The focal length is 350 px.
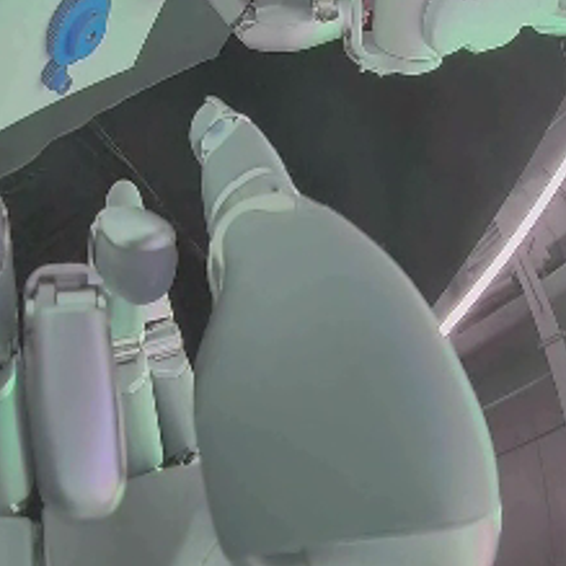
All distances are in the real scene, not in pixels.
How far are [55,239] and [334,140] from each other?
83.9 cm

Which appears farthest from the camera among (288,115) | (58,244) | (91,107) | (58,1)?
(288,115)

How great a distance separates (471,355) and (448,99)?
204.5 cm

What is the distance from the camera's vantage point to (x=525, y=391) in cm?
235.5

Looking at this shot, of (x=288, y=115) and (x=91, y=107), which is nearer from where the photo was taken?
(x=91, y=107)

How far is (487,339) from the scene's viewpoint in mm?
2561

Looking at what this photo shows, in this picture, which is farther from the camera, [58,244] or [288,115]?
[288,115]

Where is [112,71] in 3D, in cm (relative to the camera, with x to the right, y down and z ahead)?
(-19.4, -19.9, 34.2)

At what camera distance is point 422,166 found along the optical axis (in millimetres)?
1135

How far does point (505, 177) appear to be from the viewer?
3.911 feet

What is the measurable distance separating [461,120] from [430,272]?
45.2cm

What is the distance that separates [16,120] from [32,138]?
0.051m

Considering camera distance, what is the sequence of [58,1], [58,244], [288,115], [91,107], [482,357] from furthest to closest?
[482,357] → [288,115] → [58,244] → [91,107] → [58,1]

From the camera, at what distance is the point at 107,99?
38.0 cm

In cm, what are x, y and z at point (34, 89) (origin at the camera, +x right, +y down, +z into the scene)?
(-20.3, -13.0, 22.2)

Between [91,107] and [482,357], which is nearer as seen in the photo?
[91,107]

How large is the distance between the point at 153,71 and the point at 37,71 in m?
0.285

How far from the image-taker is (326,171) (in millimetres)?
1101

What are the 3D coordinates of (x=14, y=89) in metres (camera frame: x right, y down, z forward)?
(-0.203, -0.120, 0.197)

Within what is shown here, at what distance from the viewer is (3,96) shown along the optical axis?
19.0 cm

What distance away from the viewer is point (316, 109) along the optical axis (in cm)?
102.4

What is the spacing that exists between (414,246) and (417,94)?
1.388ft

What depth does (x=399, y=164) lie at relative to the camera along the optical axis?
44.20 inches
